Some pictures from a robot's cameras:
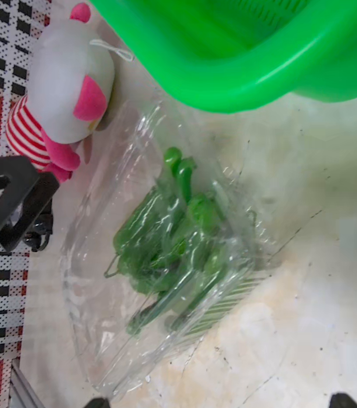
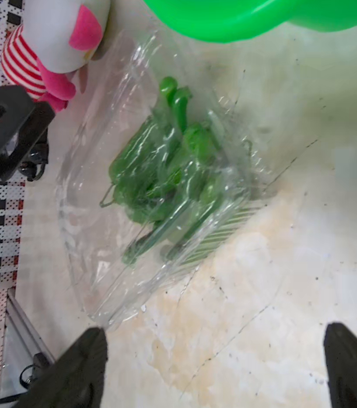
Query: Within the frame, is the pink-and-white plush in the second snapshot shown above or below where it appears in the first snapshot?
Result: Above.
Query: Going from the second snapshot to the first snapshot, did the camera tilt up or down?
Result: Up.
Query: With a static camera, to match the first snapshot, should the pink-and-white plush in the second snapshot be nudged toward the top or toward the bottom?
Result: Toward the bottom.
